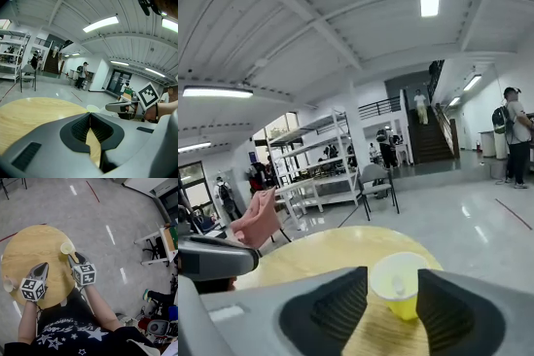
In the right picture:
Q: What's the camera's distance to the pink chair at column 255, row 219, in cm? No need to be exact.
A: about 176 cm
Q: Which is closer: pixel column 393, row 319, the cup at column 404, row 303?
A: the cup at column 404, row 303
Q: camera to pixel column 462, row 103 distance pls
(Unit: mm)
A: about 4890 mm
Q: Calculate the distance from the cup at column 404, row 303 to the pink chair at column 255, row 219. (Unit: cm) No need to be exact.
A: about 217 cm
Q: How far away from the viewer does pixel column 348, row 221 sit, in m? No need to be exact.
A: about 2.48 m
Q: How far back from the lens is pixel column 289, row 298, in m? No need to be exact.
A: about 0.05 m
